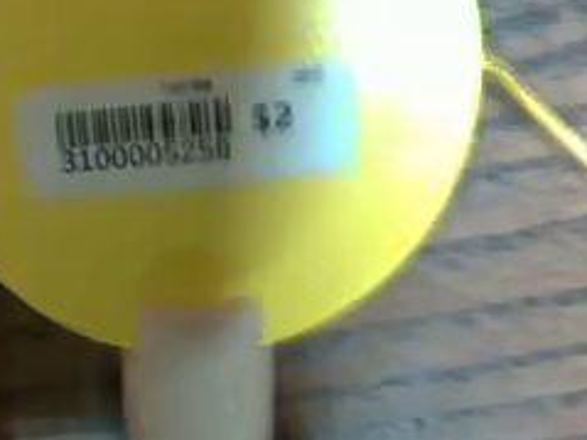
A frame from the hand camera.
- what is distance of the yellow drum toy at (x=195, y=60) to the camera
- 64 millimetres
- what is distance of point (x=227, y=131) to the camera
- 66 millimetres
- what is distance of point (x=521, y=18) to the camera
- 84 millimetres
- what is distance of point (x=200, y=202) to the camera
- 68 millimetres
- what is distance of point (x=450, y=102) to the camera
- 68 millimetres
